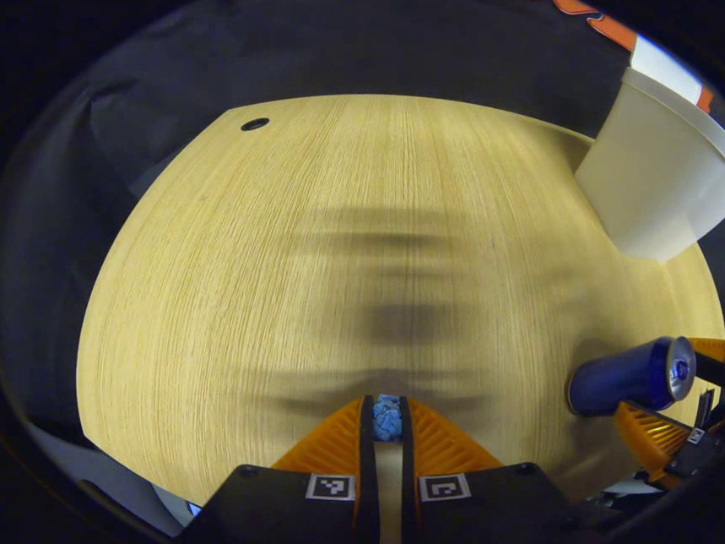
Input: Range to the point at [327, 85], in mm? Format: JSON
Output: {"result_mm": 299}
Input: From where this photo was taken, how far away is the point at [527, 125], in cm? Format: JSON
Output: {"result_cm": 28.4}
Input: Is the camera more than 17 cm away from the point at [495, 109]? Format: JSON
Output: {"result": true}
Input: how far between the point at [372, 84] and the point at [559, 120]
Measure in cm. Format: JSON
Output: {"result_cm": 29.5}
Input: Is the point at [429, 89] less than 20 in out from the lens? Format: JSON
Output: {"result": true}
